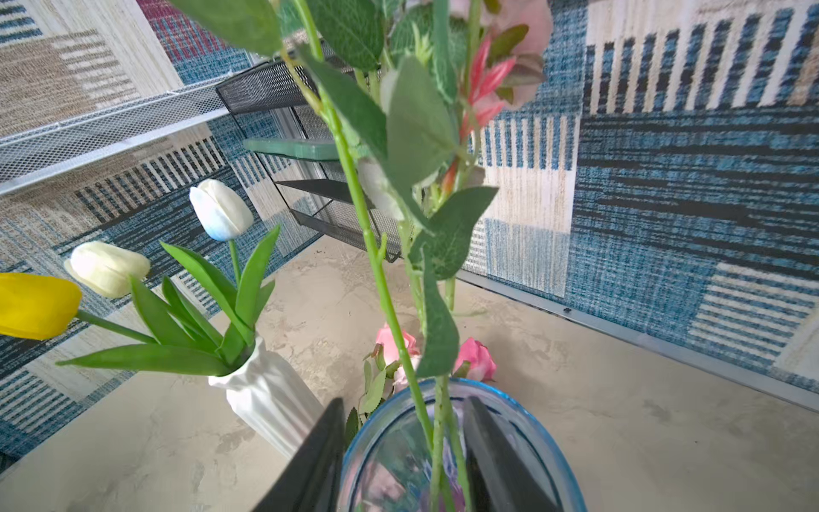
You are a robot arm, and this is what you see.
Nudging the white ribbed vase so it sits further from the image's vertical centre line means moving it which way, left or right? left
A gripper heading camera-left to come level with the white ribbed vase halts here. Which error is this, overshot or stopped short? stopped short
